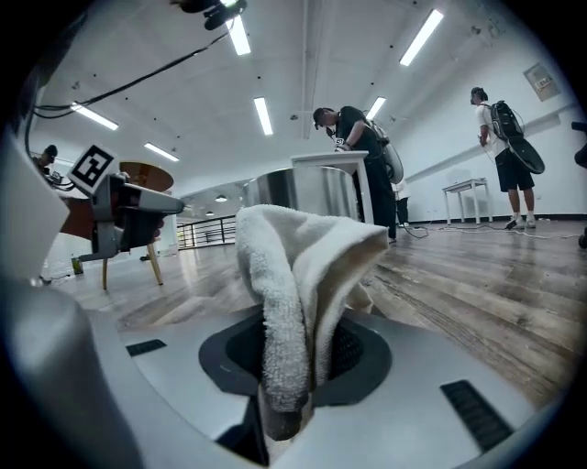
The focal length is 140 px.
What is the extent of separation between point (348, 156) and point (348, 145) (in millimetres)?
220

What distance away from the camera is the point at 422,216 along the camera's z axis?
334.3 centimetres

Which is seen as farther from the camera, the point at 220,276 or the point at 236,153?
the point at 236,153

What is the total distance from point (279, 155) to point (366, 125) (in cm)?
393.4

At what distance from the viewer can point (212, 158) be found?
4.205 metres

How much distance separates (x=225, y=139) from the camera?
386.5 cm

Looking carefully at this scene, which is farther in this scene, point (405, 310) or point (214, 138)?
point (214, 138)

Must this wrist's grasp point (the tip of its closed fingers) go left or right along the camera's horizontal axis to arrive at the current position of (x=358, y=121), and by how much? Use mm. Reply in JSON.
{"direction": "right", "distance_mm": 583}

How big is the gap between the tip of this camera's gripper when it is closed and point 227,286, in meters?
0.576

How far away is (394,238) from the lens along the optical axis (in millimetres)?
1184

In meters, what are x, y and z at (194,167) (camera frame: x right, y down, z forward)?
(-3.792, -2.574, 4.210)

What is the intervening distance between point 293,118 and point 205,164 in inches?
141.37

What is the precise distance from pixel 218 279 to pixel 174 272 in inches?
25.29

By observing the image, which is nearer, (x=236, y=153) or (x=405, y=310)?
(x=405, y=310)

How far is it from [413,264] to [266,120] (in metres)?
3.662

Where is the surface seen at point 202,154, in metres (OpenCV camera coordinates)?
(-3.490, -3.032, 4.143)

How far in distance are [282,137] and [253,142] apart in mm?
1015

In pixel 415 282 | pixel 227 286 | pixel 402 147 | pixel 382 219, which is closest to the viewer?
pixel 415 282

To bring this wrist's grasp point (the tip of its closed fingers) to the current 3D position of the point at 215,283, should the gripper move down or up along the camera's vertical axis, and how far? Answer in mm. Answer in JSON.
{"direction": "down", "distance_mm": 185}

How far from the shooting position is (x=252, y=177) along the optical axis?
4.393 meters

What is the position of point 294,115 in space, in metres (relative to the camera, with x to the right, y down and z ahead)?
(-0.029, -2.757, 2.601)

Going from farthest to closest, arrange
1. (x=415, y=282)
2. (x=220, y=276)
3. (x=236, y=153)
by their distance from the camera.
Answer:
1. (x=236, y=153)
2. (x=220, y=276)
3. (x=415, y=282)

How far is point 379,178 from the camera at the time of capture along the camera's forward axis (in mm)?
1083

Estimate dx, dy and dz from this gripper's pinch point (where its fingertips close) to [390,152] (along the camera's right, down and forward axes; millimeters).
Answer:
(916, -858, 963)

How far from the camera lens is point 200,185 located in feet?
14.212

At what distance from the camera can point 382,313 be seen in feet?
0.862

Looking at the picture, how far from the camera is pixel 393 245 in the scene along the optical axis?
3.296 feet
